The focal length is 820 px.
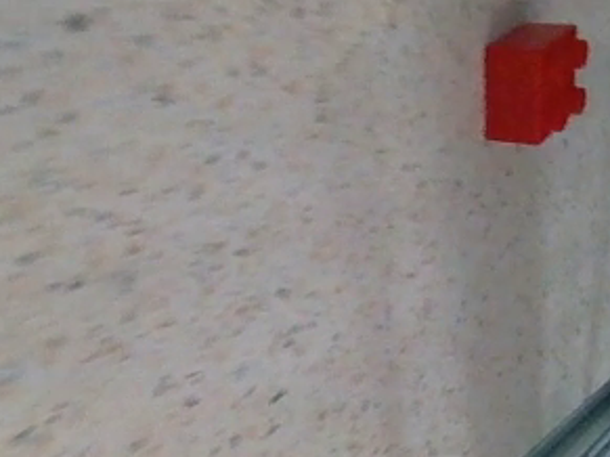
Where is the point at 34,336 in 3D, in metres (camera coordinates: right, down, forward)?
(-0.049, 0.020, 0.145)

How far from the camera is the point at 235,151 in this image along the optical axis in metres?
0.181

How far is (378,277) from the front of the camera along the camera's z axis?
0.242 meters

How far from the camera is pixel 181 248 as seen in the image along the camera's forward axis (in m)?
0.172

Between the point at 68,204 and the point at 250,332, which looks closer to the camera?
the point at 68,204

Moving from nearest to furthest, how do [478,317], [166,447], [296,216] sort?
1. [166,447]
2. [296,216]
3. [478,317]

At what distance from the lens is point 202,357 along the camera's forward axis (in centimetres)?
18.4

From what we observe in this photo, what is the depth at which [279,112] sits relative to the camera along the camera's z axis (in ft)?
0.625

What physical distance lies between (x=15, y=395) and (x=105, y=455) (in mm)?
29

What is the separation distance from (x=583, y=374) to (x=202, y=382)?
317mm

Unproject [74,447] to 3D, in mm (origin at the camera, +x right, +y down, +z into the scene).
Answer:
(-46, 43, 157)

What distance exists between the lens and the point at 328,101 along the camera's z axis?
205mm

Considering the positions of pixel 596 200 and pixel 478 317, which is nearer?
pixel 478 317

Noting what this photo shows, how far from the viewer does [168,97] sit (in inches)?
6.37

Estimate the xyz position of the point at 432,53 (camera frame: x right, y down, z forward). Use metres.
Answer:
(0.037, -0.050, 0.242)

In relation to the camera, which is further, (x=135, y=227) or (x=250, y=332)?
(x=250, y=332)

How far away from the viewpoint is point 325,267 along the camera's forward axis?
218mm

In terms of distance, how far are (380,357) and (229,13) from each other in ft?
0.404

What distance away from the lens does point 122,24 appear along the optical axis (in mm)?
150

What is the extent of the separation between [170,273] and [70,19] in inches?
2.19

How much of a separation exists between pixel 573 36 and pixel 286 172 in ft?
0.433

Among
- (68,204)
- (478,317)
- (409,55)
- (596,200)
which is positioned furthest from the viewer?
(596,200)

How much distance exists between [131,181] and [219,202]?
0.027m
